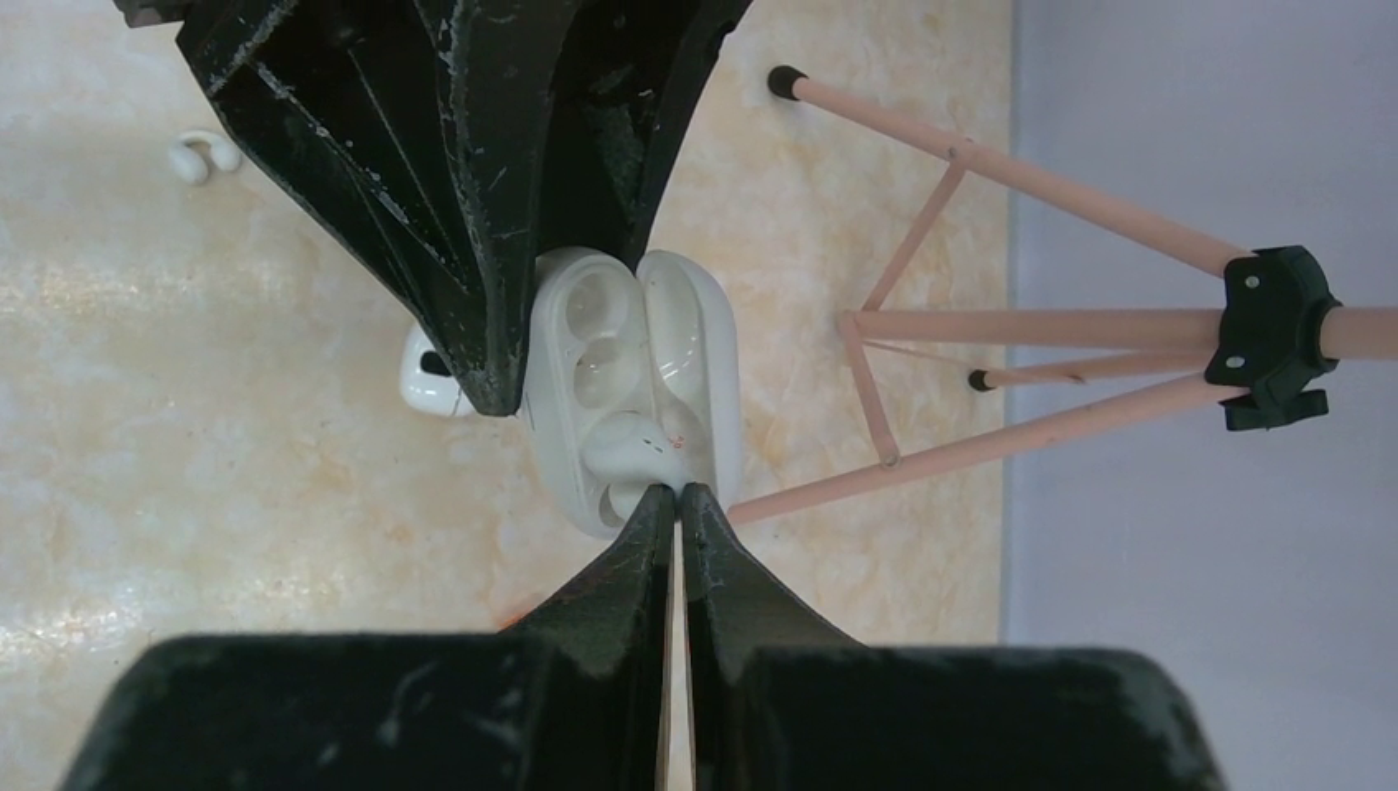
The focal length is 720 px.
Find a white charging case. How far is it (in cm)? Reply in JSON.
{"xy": [633, 341], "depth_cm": 14.8}
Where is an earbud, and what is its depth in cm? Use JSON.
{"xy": [628, 452], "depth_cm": 14.4}
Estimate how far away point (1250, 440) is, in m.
0.50
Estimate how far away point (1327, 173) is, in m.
0.45
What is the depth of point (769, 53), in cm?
47.3
